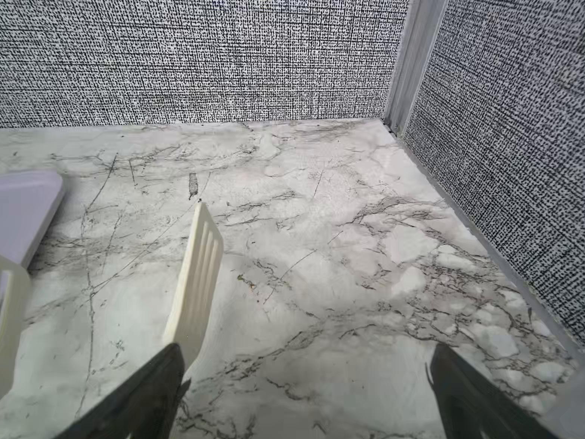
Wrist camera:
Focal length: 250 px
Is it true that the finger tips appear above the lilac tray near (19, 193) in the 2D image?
No.
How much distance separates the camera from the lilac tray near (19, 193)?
Roughly 10.1 in.
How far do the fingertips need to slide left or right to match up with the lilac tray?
Approximately 11.9 in left.
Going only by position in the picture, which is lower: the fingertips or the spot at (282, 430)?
The spot at (282, 430) is lower in the picture.
